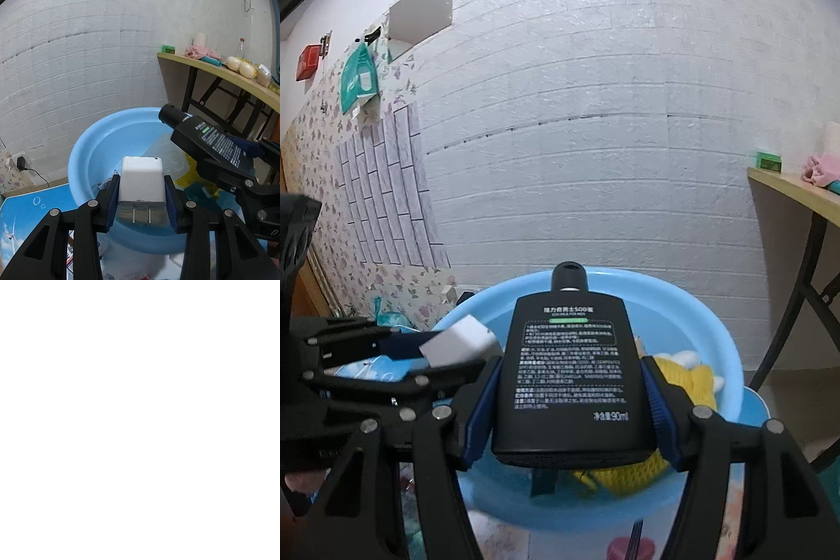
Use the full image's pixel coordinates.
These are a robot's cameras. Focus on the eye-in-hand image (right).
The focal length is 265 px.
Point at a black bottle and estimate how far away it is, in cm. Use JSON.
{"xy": [570, 366], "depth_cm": 10.4}
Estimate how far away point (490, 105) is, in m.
0.54
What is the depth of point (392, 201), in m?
0.77
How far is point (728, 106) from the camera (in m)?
0.40
